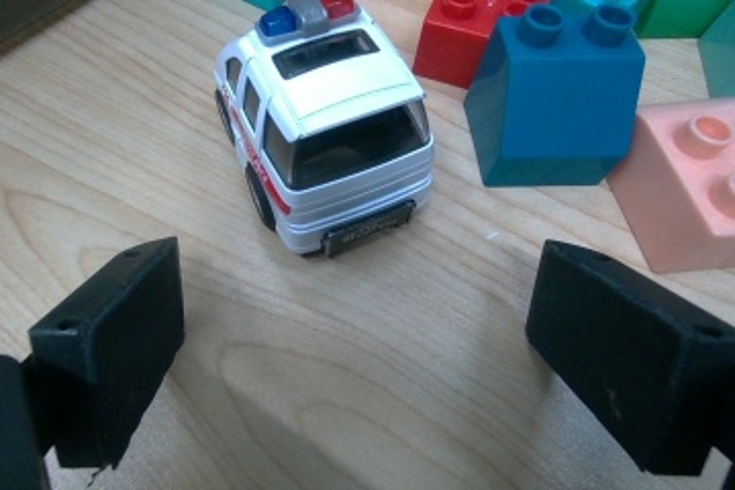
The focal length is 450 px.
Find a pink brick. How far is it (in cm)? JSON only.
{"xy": [697, 184], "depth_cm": 9.7}
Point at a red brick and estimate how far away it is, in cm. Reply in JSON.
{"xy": [456, 35], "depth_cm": 12.4}
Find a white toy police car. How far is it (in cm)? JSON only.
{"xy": [329, 113], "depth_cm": 8.2}
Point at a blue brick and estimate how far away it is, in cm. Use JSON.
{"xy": [554, 92], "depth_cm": 10.4}
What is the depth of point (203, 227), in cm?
11.4
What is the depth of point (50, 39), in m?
0.15
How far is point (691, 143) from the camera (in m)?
0.10
